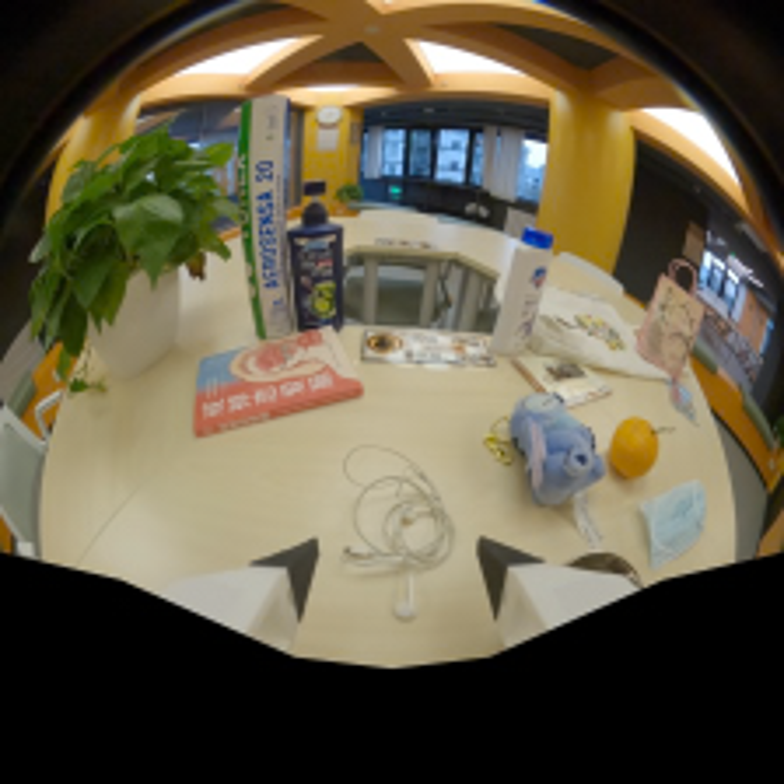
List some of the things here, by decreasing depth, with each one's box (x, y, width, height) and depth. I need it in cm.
1. green potted plant: [336, 182, 28, 32], 389.5 cm
2. white plastic bag: [528, 287, 140, 95], 57.2 cm
3. green and white box: [238, 94, 56, 246], 43.8 cm
4. red and blue book: [192, 326, 172, 112], 38.2 cm
5. dark blue bottle: [287, 182, 56, 147], 37.4 cm
6. white bottle: [490, 228, 63, 129], 36.7 cm
7. white wired earphones: [343, 444, 112, 176], 27.6 cm
8. orange fruit: [609, 416, 49, 64], 26.6 cm
9. blue plush toy: [511, 392, 95, 112], 23.7 cm

